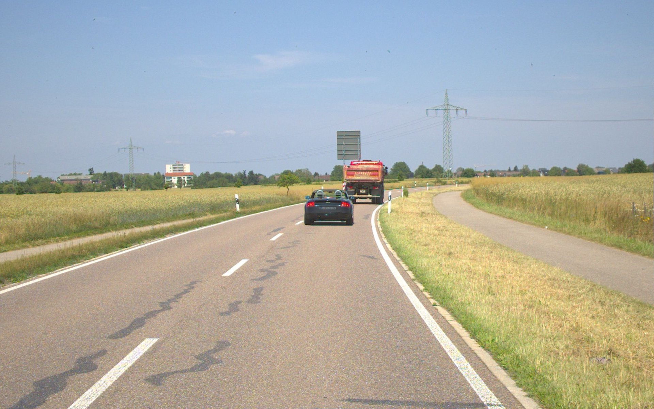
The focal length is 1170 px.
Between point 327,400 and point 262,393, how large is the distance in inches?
20.4

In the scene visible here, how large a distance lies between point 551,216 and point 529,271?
27585 mm

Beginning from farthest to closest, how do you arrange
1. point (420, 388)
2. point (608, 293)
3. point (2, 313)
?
1. point (608, 293)
2. point (2, 313)
3. point (420, 388)

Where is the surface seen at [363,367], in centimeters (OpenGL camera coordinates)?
(33, -140, -983)

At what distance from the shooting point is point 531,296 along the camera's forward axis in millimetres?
16122

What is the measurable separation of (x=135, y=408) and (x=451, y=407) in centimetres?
218

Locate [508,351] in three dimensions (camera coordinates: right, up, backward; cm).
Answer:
(166, -136, -1054)

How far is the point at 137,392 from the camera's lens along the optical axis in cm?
855

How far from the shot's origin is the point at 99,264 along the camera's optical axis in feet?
70.1

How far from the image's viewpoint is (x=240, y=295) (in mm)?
15769

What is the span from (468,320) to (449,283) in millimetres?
4311

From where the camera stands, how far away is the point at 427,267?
20.7 m

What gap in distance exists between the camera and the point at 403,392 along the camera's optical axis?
8.73m

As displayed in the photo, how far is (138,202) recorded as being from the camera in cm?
6906

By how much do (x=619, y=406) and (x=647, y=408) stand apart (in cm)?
19

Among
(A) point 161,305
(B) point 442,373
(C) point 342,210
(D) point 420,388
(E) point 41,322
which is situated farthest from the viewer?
(C) point 342,210

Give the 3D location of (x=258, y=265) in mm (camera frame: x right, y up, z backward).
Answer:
(-1231, -1194, -21604)

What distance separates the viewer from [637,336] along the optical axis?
1218 centimetres

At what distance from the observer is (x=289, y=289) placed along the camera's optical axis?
1693 centimetres

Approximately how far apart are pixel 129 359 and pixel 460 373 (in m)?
2.86

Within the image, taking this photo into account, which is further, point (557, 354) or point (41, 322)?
point (41, 322)

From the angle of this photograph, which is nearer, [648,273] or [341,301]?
[341,301]

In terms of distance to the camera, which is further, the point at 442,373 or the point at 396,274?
the point at 396,274
